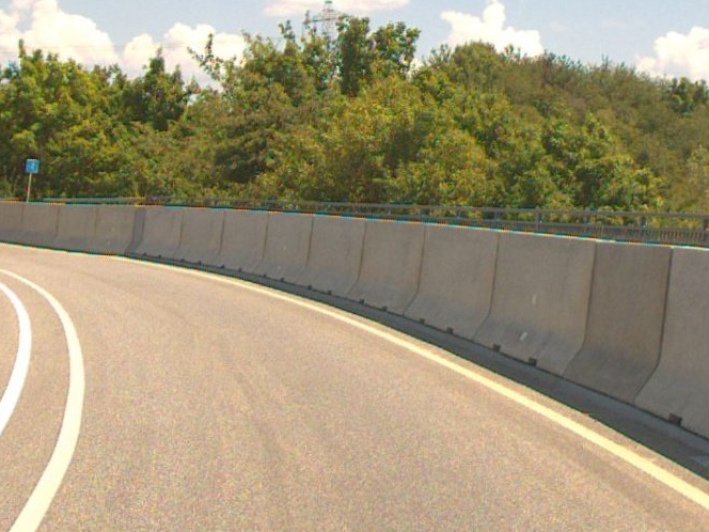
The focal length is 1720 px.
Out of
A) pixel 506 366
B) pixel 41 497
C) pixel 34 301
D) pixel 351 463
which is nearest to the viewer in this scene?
pixel 41 497

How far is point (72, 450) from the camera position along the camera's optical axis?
10547 millimetres

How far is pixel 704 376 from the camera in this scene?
11448 mm

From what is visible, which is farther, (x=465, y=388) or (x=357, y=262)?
(x=357, y=262)

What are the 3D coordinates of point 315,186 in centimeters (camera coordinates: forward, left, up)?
(4523, 103, 200)

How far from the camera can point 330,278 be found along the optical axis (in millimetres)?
26526

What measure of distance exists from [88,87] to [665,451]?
67.4 metres

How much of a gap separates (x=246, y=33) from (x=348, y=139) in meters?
13.5

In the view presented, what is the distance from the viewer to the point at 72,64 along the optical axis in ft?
255

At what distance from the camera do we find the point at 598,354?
46.0ft

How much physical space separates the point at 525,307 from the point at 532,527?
344 inches

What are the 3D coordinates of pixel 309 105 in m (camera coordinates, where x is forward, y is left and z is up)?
(52.27, 1.39, 4.66)

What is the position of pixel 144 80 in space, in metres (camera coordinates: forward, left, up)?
(66.91, 8.15, 6.87)

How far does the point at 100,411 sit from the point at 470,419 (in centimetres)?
266

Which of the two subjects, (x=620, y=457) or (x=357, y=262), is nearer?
(x=620, y=457)

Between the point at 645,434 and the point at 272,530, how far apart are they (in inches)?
159

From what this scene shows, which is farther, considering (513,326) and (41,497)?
(513,326)

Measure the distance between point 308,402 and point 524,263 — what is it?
14.5 feet

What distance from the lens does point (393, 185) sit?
4283 centimetres

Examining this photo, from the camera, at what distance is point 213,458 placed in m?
10.2

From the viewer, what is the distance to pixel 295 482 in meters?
9.36

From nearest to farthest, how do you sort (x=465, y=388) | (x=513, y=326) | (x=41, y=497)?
1. (x=41, y=497)
2. (x=465, y=388)
3. (x=513, y=326)

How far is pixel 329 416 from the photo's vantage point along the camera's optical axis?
12155 mm
